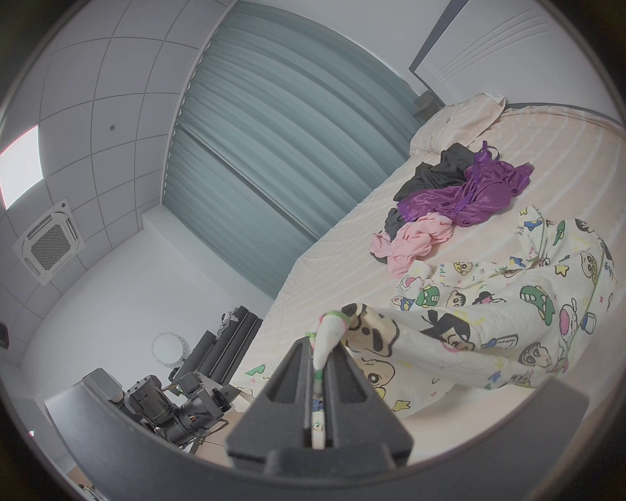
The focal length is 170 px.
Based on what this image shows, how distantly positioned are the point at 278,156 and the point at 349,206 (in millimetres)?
893

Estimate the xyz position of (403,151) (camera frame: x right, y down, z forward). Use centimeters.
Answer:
(82.5, -90.0, 127.9)

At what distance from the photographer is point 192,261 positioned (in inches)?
93.92

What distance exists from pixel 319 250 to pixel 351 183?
0.742m

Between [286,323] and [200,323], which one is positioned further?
[200,323]

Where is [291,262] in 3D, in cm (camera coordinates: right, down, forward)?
(-28.3, 15.5, 228.5)

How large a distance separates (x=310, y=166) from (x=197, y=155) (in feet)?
5.081

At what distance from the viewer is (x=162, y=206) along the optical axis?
7.976 ft

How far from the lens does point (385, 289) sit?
1.466 feet

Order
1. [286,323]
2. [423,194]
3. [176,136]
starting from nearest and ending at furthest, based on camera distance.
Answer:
[423,194] < [286,323] < [176,136]

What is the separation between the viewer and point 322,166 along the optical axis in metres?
1.513

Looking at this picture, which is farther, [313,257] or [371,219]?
[313,257]

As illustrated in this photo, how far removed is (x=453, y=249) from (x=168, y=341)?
10.385 ft

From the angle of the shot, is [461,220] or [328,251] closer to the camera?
[461,220]

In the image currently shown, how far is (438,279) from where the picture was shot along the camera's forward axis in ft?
0.869

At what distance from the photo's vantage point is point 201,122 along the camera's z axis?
4.876ft

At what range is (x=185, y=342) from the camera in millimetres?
1957

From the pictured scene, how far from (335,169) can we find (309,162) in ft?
0.854

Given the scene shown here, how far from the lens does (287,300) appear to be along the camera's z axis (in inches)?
45.11

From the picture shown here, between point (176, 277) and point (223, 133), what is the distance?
2.348 m

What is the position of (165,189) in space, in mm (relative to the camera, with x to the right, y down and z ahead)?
(-2574, -1071, 2252)

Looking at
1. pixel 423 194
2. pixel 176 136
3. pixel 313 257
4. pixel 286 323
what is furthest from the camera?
pixel 176 136

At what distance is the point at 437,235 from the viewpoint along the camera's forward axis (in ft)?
1.208
